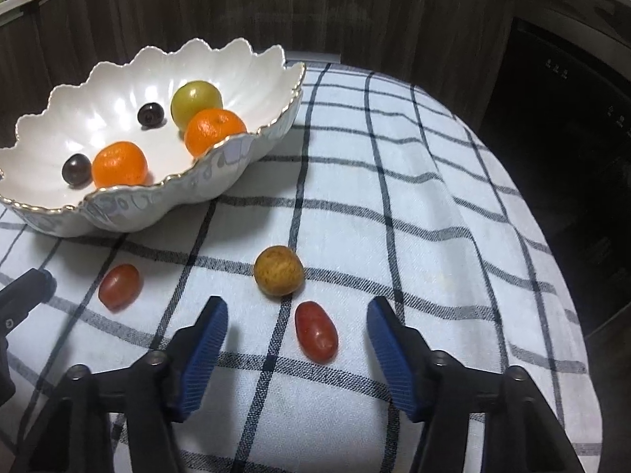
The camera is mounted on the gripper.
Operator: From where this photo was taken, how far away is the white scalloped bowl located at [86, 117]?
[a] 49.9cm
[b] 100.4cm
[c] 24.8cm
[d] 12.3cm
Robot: [c] 24.8cm
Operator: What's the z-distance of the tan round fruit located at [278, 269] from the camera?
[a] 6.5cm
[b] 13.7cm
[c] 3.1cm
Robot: [b] 13.7cm
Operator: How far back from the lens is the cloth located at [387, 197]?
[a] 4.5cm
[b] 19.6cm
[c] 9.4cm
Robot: [b] 19.6cm
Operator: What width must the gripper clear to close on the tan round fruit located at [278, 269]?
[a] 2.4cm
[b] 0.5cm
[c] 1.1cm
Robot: [a] 2.4cm
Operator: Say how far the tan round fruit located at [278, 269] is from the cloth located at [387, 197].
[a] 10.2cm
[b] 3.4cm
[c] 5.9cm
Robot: [a] 10.2cm
